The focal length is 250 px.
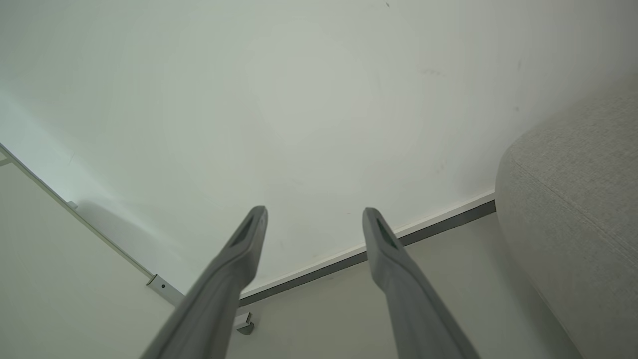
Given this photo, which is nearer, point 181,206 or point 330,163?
point 330,163

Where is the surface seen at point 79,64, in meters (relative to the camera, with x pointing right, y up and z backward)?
(-0.614, 0.347, -0.594)

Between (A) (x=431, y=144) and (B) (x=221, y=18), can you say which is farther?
(A) (x=431, y=144)

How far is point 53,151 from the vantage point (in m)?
0.761

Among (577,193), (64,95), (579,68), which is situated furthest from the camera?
(64,95)

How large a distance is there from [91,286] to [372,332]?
0.801 meters

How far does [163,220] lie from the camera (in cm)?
86.1

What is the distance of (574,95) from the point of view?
49.9 centimetres

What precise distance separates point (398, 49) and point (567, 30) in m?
0.328

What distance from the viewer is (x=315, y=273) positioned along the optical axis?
0.898m

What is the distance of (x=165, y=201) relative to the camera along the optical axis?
32.03 inches

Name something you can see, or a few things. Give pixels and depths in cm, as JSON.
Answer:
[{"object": "seat", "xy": [572, 199], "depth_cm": 24.3}]

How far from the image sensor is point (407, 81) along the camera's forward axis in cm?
53.3

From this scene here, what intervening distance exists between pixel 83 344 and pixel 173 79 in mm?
726

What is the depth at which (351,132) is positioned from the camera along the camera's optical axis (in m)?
0.610

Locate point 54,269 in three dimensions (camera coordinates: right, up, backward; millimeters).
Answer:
(-712, -191, -623)

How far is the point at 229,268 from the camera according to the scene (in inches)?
3.11

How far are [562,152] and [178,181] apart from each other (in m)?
0.875
